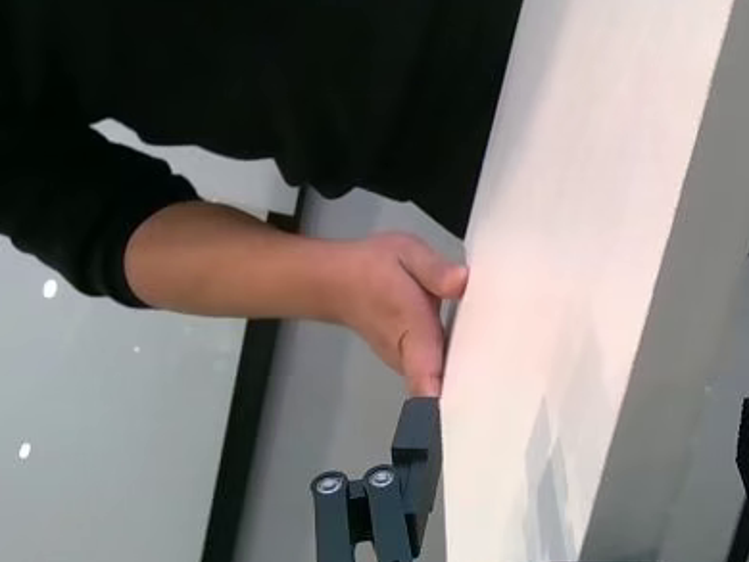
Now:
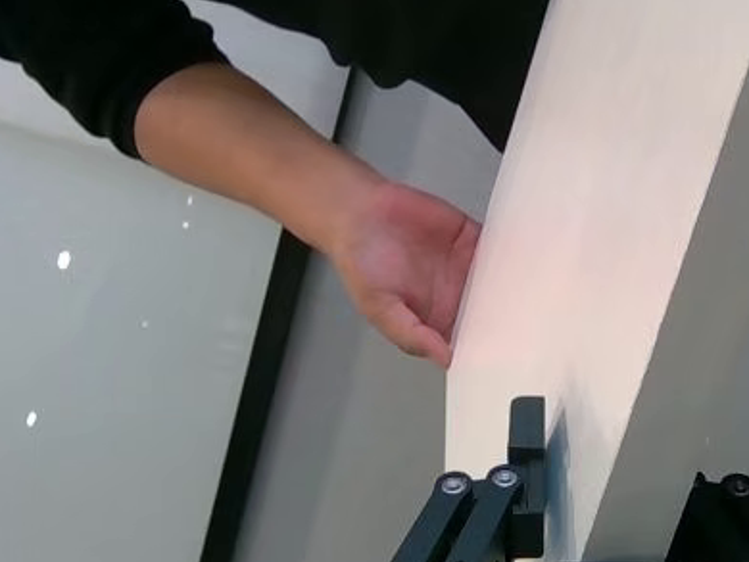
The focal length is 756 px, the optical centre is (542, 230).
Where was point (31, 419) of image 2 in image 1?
[24, 449]
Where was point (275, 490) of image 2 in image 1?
[270, 503]
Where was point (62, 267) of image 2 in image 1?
[47, 298]
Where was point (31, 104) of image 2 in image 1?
hidden
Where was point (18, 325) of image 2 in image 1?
[2, 353]
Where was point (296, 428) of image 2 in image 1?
[288, 441]
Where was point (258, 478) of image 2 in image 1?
[252, 493]
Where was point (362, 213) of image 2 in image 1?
moved
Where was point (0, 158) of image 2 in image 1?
out of view
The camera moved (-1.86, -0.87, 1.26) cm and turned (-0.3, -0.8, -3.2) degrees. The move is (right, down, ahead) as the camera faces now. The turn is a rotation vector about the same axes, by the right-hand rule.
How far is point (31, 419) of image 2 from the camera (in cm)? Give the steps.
In image 1: (24, 449)
Lens distortion: small
Corrected for the turn = (24, 449) rotated by (0.3, 0.8, 3.2) degrees = (29, 414)
Disparity in y = 414 - 419 = -5 px, too small to triangulate
Depth ≈ 128.2 cm
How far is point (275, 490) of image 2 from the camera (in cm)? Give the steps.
In image 1: (270, 503)
Lens distortion: small
Corrected for the turn = (270, 503) rotated by (0.3, 0.8, 3.2) degrees = (268, 482)
Disparity in y = 482 - 490 = -8 px, too small to triangulate
Depth ≈ 137.0 cm
